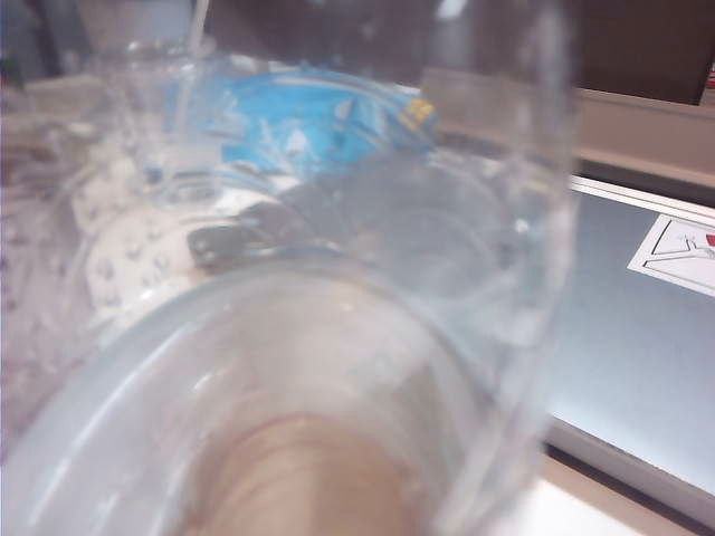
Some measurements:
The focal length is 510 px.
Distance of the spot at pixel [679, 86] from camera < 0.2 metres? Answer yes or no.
no
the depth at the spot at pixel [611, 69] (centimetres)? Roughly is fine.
About 51 centimetres.
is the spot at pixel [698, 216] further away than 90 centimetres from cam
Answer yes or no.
no
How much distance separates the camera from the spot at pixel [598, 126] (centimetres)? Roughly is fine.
About 50 centimetres.
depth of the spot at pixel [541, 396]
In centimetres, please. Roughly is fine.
Maybe 21 centimetres.
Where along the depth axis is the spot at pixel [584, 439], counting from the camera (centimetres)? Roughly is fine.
Depth: 19 centimetres.
